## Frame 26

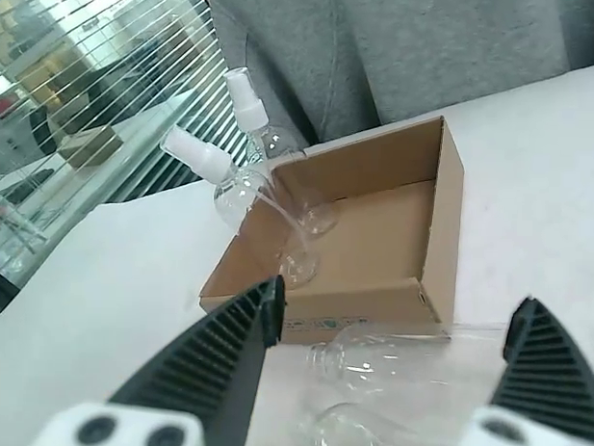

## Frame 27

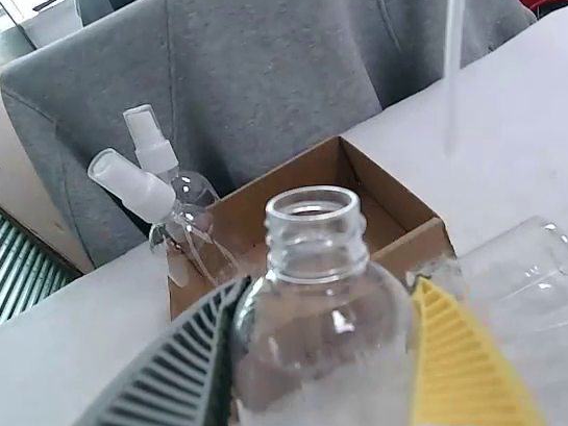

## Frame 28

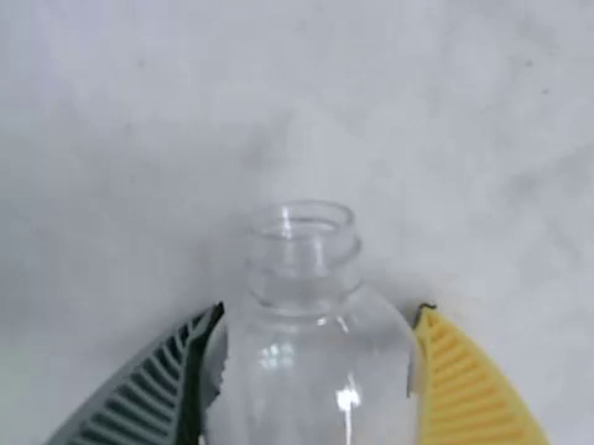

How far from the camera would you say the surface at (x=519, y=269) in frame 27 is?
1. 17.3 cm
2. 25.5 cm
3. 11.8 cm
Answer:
2
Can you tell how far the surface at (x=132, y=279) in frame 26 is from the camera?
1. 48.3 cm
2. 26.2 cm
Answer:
1
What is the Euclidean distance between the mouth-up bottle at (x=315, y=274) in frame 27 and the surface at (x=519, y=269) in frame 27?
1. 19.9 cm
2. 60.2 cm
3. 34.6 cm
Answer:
1
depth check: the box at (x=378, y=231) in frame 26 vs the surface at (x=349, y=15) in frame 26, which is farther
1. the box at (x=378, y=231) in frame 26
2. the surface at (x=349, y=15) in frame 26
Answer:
2
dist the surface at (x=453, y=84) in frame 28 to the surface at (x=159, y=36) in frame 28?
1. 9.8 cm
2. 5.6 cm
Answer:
2
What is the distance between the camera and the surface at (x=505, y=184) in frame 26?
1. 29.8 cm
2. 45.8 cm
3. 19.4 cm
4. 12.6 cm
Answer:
1
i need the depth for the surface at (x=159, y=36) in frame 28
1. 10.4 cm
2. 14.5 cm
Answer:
1
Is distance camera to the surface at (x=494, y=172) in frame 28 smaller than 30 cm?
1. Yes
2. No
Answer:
1
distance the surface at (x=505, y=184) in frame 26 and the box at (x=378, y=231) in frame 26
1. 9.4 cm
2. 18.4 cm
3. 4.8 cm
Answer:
1
